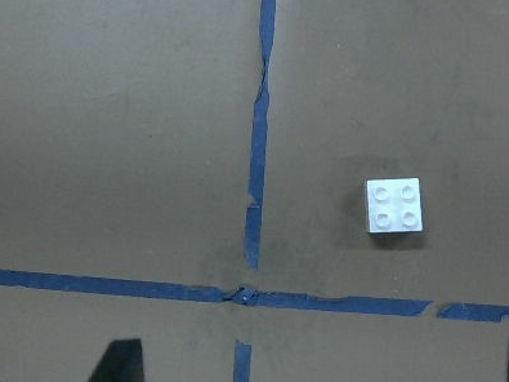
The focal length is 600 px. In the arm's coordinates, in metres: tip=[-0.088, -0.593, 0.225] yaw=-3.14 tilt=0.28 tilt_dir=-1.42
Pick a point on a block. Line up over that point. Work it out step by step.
Block: at (394, 203)
Going straight down, the gripper lands at: (315, 285)
Error right in the image ≈ 0.049 m
Error up in the image ≈ 0.050 m
Image right, in the arm's axes = (cos(yaw), sin(yaw)) = (cos(-3.14), sin(-3.14)) = (-1.000, -0.002)
Image up, in the arm's axes = (-sin(yaw), cos(yaw)) = (0.002, -1.000)
Move = error right * image right + error up * image up = 0.049 * (-1.000, -0.002) + 0.050 * (0.002, -1.000) = (-0.049, -0.050) m
New position = tip + move = (-0.088, -0.593) + (-0.049, -0.050) = (-0.137, -0.643) m
Length of the move = sqrt((-0.049)^2 + (-0.050)^2) = 0.070 m
Already lined up (within 0.02 m)? 0.070 >= 0.02, so no
